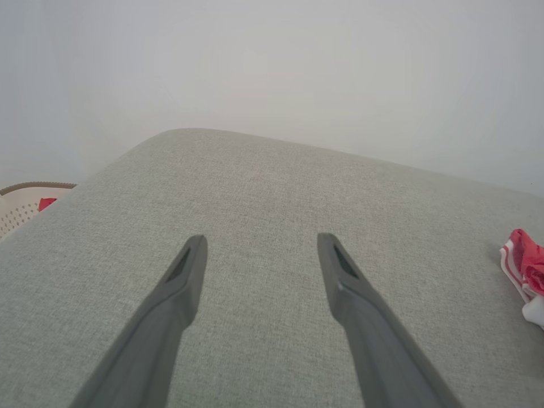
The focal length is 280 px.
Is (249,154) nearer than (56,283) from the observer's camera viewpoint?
No

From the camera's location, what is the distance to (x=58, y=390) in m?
0.162

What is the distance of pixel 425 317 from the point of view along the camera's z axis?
0.216 m

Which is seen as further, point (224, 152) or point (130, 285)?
point (224, 152)

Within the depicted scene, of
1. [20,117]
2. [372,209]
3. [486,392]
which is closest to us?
[486,392]

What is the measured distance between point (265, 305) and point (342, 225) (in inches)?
4.49

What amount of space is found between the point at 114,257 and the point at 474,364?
0.289 metres

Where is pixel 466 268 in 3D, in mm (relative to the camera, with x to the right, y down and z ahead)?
(173, 57, 249)

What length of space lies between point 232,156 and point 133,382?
34.7 centimetres

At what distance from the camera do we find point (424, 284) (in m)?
0.236

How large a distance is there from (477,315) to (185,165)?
34.0cm

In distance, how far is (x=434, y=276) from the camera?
0.242m

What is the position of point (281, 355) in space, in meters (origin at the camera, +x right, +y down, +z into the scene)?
(0.007, 0.104, 0.193)

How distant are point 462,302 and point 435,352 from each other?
0.176 feet

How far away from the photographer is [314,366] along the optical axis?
0.190m

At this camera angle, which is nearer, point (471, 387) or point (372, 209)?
point (471, 387)

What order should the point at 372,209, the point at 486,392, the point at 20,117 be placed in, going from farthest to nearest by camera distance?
the point at 20,117 > the point at 372,209 > the point at 486,392

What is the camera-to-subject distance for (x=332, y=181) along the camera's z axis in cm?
34.2

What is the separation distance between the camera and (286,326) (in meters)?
0.206

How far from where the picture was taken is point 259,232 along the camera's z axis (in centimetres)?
27.0

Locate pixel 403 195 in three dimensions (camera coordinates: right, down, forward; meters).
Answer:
(0.153, -0.010, 0.325)

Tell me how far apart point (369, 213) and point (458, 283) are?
10.0cm

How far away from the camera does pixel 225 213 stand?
0.288 meters
